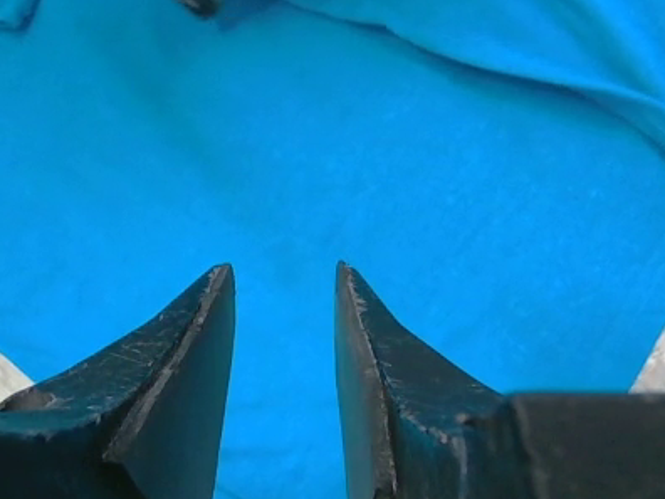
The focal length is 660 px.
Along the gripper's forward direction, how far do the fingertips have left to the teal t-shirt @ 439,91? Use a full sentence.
The forward distance from the fingertips along the gripper's pointing direction to the teal t-shirt @ 439,91 is 17.2 centimeters.

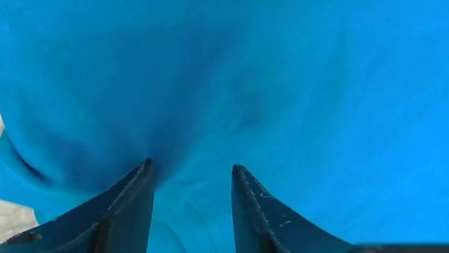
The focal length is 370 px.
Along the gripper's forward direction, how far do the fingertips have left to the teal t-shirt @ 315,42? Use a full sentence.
The forward distance from the fingertips along the gripper's pointing direction to the teal t-shirt @ 315,42 is 5.3 centimeters.

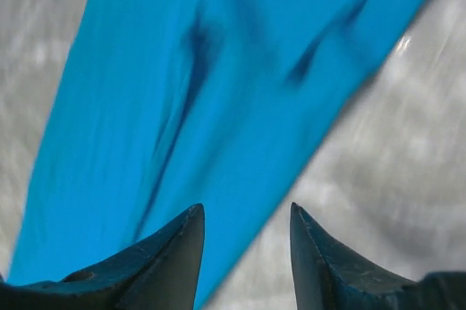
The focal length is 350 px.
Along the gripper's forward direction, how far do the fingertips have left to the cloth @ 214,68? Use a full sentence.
The forward distance from the fingertips along the gripper's pointing direction to the cloth @ 214,68 is 10.6 centimeters.

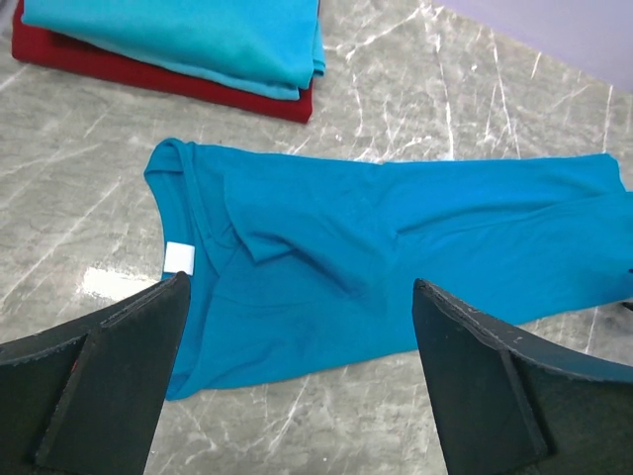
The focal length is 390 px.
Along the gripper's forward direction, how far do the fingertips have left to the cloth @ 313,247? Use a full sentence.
The forward distance from the fingertips along the gripper's pointing direction to the cloth @ 313,247 is 14.5 centimeters.

